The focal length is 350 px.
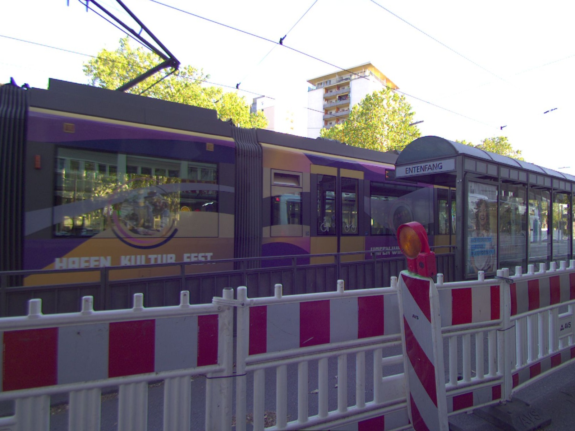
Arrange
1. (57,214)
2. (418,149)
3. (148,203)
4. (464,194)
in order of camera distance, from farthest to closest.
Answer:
(418,149)
(464,194)
(148,203)
(57,214)

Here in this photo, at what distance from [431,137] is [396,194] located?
2.06m

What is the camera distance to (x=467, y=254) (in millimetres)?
6598

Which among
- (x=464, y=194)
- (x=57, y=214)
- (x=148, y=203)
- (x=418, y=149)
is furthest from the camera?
(x=418, y=149)

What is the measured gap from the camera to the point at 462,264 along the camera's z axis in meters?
6.45

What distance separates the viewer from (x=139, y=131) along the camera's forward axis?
5.68 metres

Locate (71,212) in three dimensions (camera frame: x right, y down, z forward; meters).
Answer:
(-3.02, -0.04, 5.18)

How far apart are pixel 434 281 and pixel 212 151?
448 centimetres

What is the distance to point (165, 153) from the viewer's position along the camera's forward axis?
19.1 ft

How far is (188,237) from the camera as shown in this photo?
5998 millimetres

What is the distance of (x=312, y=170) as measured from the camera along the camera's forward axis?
7333 millimetres

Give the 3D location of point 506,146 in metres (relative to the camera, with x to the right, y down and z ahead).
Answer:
(40.70, -12.33, 63.14)

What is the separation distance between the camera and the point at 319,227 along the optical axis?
24.5 feet

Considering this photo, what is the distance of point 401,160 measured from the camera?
7587 millimetres

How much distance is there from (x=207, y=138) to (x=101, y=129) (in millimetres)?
1607

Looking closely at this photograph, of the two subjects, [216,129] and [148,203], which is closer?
[148,203]

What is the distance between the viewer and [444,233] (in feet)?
32.3

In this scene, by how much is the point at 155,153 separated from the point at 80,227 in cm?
147

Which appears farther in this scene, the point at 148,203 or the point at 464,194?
the point at 464,194

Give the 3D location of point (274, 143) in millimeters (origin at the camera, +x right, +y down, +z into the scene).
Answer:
(-241, -1368, 7071)

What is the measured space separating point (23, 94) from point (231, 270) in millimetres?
3894

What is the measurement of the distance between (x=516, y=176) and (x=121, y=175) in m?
8.05

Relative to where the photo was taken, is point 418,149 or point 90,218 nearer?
point 90,218
